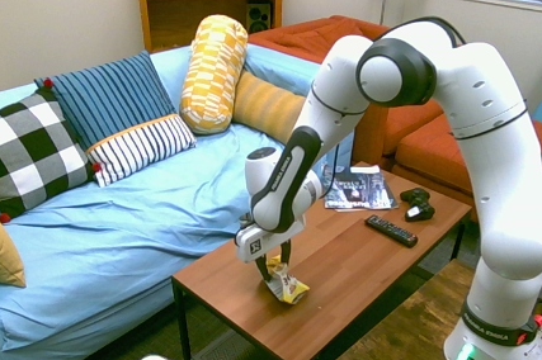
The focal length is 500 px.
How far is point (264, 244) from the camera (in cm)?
120.1
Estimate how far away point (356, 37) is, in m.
0.847
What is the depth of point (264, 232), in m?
1.187
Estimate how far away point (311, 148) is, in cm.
91.7
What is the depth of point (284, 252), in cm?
128.5
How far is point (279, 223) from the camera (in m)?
1.015
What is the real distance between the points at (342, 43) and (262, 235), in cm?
49.5
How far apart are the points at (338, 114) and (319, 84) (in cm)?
6.4
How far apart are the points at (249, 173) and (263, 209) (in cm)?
12.5
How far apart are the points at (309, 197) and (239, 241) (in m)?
0.210
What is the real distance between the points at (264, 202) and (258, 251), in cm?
21.6
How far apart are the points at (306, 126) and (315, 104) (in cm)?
4.1
